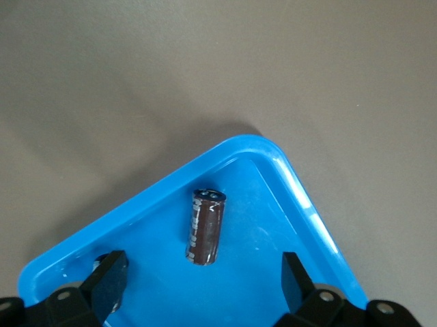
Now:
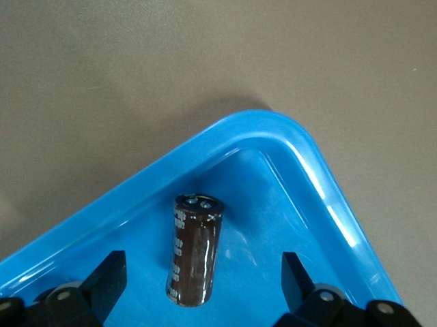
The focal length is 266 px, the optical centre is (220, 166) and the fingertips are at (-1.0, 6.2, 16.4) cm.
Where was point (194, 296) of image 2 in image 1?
[205, 257]
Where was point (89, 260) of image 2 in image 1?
[131, 235]
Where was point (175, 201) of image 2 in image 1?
[193, 193]
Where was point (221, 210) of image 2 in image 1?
[224, 199]
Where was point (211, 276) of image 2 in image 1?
[217, 243]
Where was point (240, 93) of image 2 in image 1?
[237, 120]
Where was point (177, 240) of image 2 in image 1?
[194, 218]
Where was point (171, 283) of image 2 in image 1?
[189, 248]
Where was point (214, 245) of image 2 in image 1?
[219, 223]
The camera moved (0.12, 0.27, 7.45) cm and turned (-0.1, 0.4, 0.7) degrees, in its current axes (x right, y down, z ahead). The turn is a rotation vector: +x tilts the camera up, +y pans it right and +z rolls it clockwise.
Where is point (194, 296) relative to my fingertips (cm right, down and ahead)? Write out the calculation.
Match in image 1: (205, 257)
Lens distortion: small
Without the rotation = (205, 257) rotated by (0.1, -0.4, -0.7) degrees = (204, 257)
Shift in y = 257 - 296 = -39 px
Pixels from centre = 257 - 166 = 91 px
Depth = (focal length · move down - pixels from centre · move ahead) / shift = (266 · 0.27 - 91 · 7.45) / (-39) = (71.82 - 677.95) / (-39) = -606.13 / (-39) = 15.5 cm
Right of the camera = (x - centre x) · depth / focal length = (194 - 220) · 15.5 / 266 = -1.5 cm
Down from the camera = (y - centre y) · depth / focal length = (296 - 166) · 15.5 / 266 = 7.6 cm
From the fingertips = (right, down, depth) - fingertips = (-1.5, 7.6, 15.5) - (-1.0, 6.2, 16.4) = (-0.5, 1.4, -0.9) cm
Between the fingers? maybe
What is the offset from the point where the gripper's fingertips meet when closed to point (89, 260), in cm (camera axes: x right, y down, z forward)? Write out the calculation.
Match in image 1: (131, 235)
Lens distortion: small
Without the rotation = (131, 235) rotated by (0.1, -0.4, -0.7) degrees = (130, 236)
Shift in x = 130 - 89 = 41 px
Pixels from centre = 130 - 220 = -90 px
Depth = (focal length · move right - pixels from centre · move ahead) / shift = (266 · 0.12 - (-90) · 7.45) / 41 = (31.92 - (-670.5)) / 41 = 702.42 / 41 = 17.1 cm
Right of the camera = (x - centre x) · depth / focal length = (89 - 220) · 17.1 / 266 = -8.4 cm
Down from the camera = (y - centre y) · depth / focal length = (260 - 166) · 17.1 / 266 = 6.0 cm
From the fingertips = (right, down, depth) - fingertips = (-8.4, 6.0, 17.1) - (-1.0, 6.2, 16.4) = (-7.4, -0.2, 0.7) cm
Between the fingers? no
